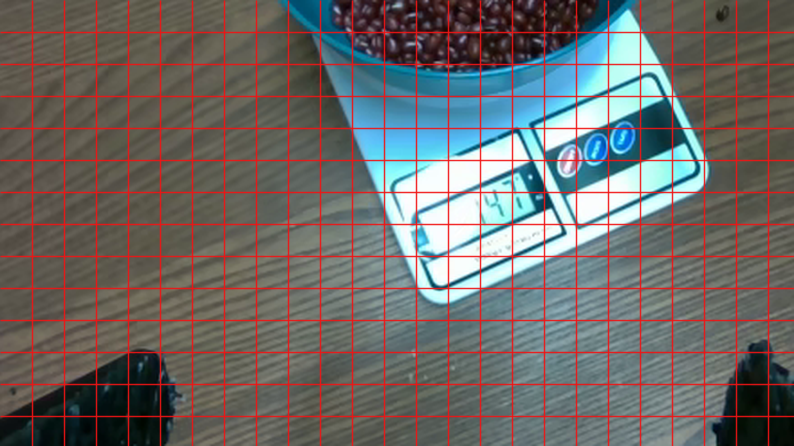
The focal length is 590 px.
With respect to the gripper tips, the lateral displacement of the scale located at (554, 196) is 47 mm to the right.
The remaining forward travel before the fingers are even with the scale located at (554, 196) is 178 mm.
